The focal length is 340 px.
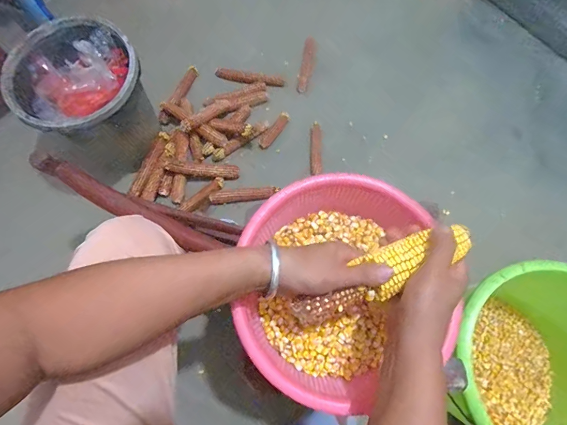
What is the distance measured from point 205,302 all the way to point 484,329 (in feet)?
2.305

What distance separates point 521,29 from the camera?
110.1 centimetres

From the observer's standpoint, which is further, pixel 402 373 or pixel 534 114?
pixel 534 114

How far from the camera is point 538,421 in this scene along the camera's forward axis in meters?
0.673

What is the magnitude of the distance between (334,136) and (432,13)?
606 mm

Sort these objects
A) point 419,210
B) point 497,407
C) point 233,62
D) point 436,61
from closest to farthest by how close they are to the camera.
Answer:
point 419,210 < point 497,407 < point 436,61 < point 233,62

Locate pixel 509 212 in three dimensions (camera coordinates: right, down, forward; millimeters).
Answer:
(654, 1, 974)

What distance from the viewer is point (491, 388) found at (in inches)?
27.13

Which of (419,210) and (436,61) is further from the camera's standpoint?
(436,61)

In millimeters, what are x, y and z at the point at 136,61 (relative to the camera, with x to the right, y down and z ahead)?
(-323, -332, 739)

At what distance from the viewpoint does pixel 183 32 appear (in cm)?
147.2

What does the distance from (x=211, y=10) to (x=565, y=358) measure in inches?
63.25

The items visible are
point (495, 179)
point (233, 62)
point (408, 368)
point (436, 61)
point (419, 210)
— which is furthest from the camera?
point (233, 62)

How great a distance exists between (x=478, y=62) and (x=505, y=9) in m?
0.179

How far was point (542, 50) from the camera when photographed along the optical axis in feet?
3.546

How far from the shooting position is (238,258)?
32.4 centimetres

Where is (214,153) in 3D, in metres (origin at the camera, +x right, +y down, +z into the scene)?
(-0.199, -0.171, 0.970)

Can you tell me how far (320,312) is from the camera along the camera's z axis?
0.360 meters

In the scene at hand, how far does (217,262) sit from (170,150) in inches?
26.88

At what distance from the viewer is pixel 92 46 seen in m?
0.748

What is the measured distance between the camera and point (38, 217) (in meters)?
1.030

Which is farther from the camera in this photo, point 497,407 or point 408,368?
point 497,407

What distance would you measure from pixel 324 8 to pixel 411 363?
1344 millimetres
